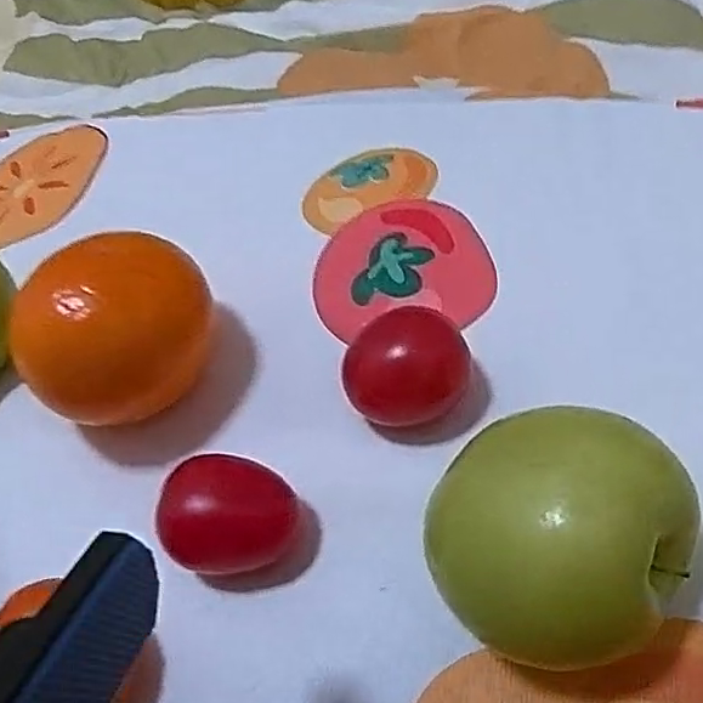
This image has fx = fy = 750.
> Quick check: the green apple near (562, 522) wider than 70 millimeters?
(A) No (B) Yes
A
